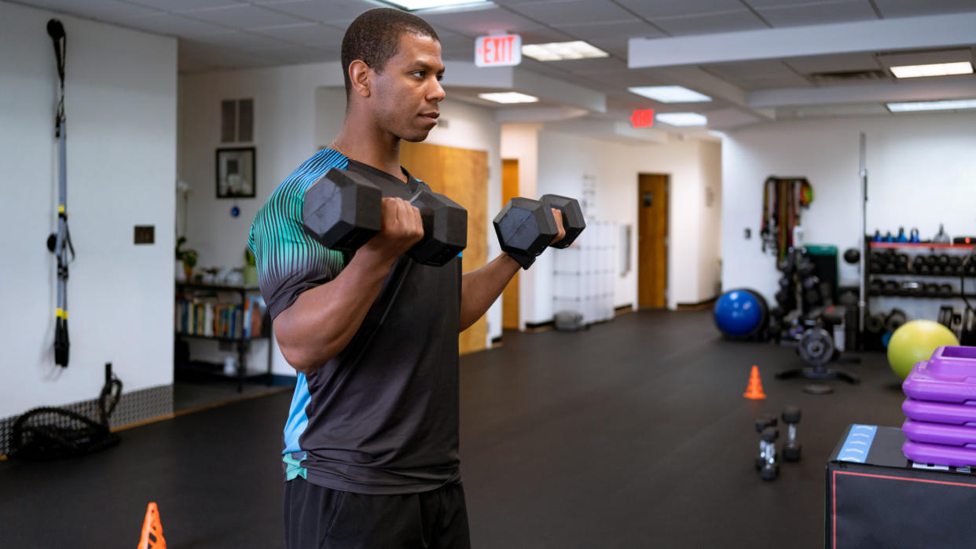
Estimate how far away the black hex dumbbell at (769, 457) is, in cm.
444.5
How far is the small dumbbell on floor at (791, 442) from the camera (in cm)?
478.1
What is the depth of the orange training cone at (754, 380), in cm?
666.8
